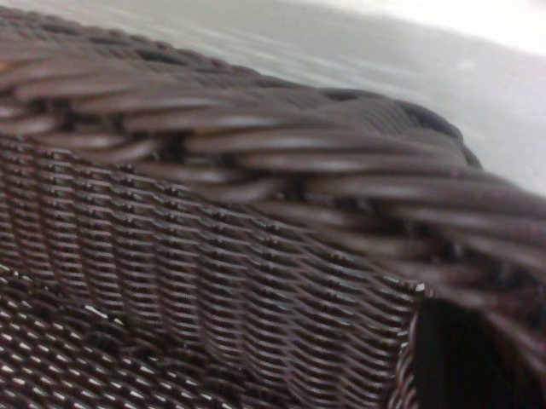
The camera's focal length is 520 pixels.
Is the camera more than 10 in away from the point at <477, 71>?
Nope.
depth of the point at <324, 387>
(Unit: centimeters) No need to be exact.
About 22 cm.
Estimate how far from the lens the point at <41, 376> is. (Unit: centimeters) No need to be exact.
About 23 cm.
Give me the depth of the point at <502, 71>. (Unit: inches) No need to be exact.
About 7 in.
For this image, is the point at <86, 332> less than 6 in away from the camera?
Nope.
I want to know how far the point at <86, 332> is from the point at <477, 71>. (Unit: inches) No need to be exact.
About 8 in.
